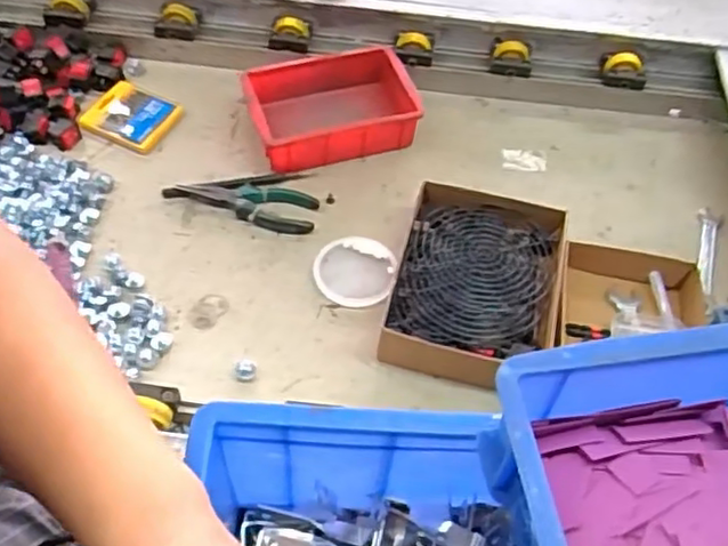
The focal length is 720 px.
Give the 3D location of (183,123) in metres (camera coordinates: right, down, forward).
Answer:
(-0.226, -0.186, 0.906)

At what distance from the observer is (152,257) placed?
78.1 cm

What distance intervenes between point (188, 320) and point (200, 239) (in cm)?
10.7

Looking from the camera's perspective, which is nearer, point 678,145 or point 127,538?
point 127,538

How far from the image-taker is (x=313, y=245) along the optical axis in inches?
31.90

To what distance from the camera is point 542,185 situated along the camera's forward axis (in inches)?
34.95

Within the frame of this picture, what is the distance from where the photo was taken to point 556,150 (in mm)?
919

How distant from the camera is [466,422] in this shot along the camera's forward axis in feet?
1.463

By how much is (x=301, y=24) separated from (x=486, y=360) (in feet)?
1.727

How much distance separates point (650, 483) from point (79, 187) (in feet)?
2.221

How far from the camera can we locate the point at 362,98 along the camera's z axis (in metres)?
0.936

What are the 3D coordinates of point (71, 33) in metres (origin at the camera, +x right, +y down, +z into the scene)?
(-0.378, -0.309, 0.934)

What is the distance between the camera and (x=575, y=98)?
96.3 cm

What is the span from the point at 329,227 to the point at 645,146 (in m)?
0.435

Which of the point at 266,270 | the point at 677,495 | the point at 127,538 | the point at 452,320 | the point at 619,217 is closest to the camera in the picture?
the point at 127,538

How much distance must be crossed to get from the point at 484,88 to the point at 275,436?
2.150 ft

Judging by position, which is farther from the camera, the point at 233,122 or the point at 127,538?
the point at 233,122

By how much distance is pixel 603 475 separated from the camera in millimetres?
397

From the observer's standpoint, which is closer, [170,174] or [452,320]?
[452,320]

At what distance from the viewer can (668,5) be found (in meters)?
0.995

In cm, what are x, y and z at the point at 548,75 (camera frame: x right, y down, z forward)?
(24.6, -26.3, 96.5)

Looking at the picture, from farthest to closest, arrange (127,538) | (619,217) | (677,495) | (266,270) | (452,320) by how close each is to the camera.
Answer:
(619,217) > (266,270) > (452,320) > (677,495) > (127,538)

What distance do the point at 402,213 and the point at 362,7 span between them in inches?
12.22
